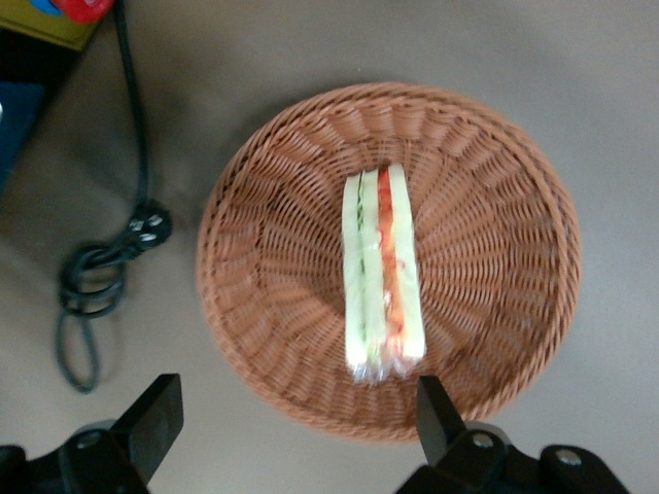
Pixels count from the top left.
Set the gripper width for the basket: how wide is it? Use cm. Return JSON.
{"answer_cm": 29.0}
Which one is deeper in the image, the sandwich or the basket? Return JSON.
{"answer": "basket"}
